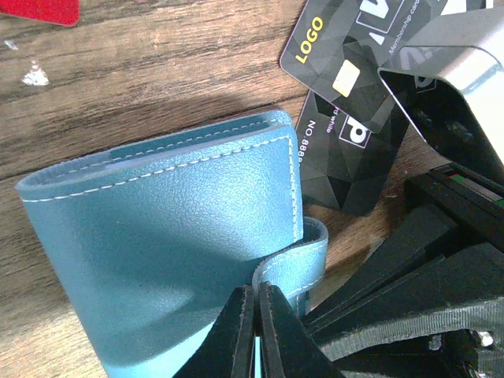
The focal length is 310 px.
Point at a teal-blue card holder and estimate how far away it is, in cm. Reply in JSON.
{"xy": [157, 220], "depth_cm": 7.7}
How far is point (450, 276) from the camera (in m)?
0.093
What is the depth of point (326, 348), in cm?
10.6
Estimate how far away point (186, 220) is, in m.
0.080
